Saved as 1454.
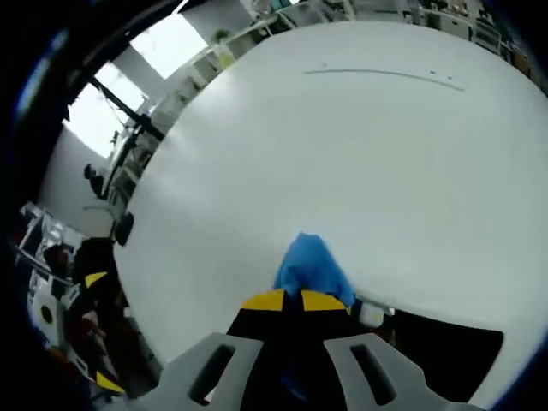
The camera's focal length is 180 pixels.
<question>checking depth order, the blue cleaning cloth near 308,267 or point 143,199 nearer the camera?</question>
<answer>blue cleaning cloth near 308,267</answer>
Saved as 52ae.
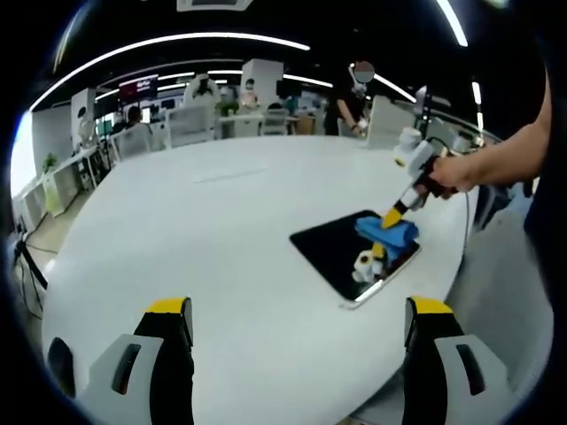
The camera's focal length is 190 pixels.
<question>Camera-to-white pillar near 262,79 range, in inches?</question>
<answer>145.8</answer>
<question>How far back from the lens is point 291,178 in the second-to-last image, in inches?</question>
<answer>7.3</answer>
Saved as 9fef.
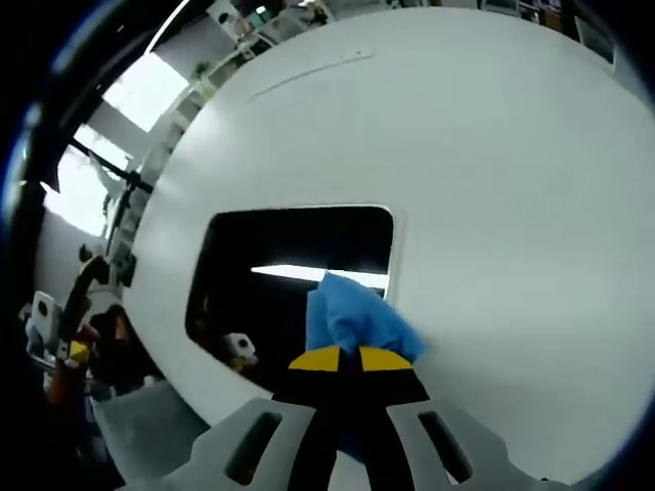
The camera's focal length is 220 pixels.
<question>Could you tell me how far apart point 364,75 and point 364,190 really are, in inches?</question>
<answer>8.6</answer>
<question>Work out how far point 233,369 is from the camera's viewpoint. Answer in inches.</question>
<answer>6.4</answer>
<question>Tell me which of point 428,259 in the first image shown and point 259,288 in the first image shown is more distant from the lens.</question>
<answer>point 259,288 in the first image shown</answer>
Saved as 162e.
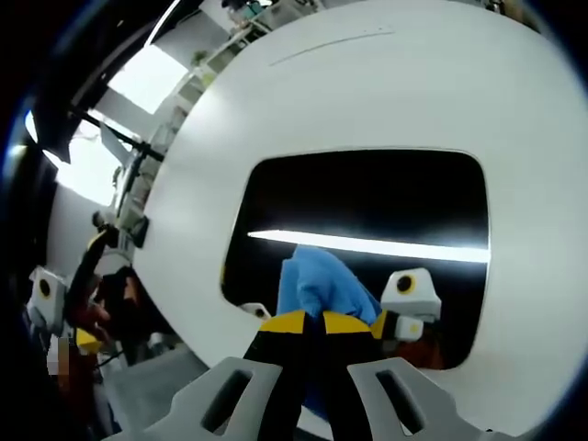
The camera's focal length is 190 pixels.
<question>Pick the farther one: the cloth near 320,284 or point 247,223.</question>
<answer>point 247,223</answer>
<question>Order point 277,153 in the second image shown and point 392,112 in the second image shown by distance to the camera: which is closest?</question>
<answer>point 277,153 in the second image shown</answer>
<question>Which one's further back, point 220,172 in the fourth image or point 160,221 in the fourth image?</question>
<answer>point 160,221 in the fourth image</answer>
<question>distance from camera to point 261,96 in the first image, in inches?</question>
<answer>11.6</answer>
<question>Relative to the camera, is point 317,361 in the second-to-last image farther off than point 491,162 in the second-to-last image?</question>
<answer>no</answer>
